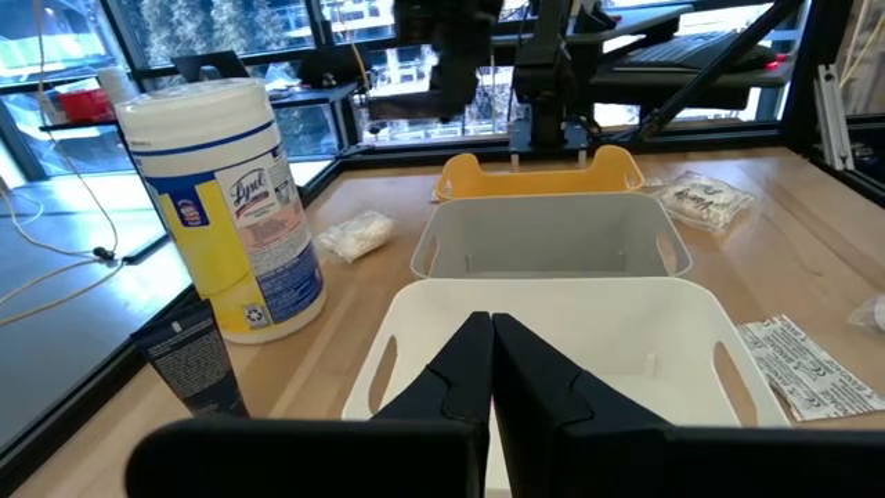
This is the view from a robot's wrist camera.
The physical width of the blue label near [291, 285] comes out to 6 centimetres.
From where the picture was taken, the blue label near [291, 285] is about 39 centimetres away.
